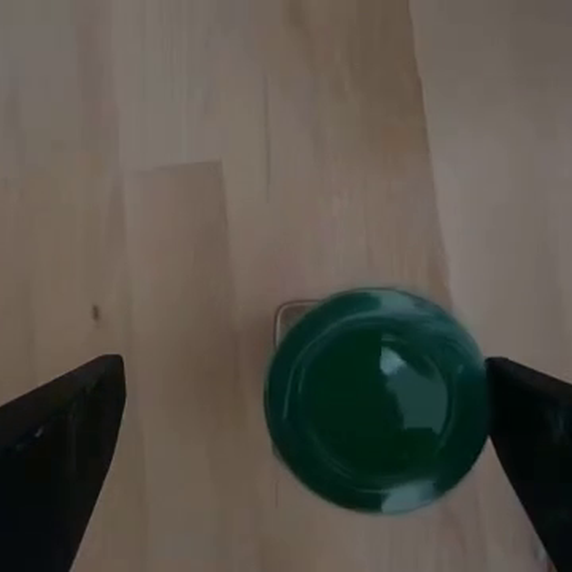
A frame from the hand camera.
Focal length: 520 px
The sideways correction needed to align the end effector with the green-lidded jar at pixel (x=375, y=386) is 1.2 cm right.
